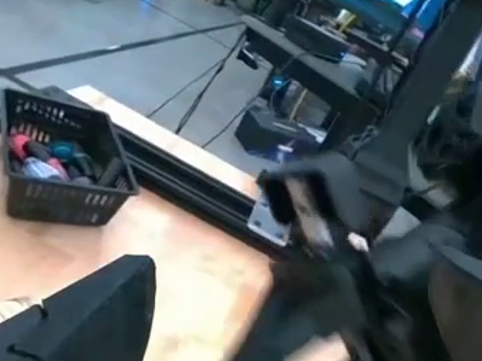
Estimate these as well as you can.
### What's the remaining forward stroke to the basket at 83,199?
About 27 cm.

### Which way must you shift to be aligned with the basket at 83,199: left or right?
Left.

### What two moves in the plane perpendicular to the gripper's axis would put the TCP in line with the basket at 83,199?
Left 16 cm; down 9 cm.

